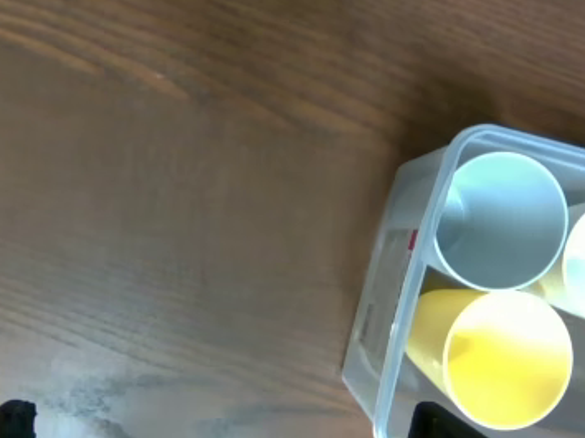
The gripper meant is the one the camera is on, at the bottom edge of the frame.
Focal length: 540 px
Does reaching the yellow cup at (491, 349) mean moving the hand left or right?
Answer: right
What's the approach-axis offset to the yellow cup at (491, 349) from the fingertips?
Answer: about 191 mm
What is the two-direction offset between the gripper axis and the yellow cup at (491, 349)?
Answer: 169 mm right / 130 mm down
